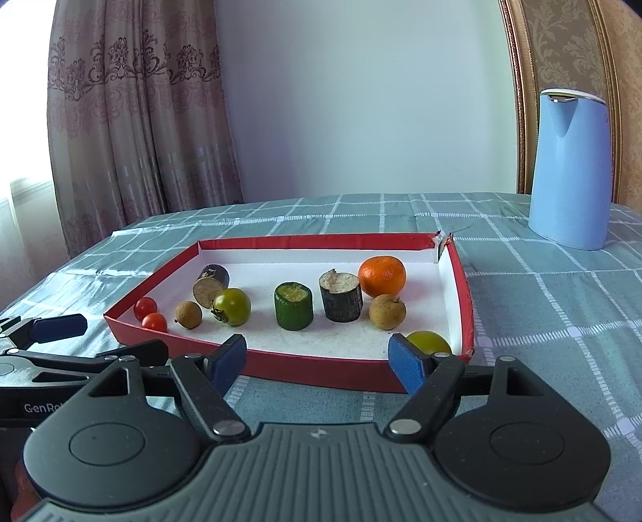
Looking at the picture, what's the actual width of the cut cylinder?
3.1cm

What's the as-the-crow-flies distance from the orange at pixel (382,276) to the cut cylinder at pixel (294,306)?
8.1cm

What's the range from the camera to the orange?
25.8cm

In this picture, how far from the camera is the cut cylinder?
23.9cm

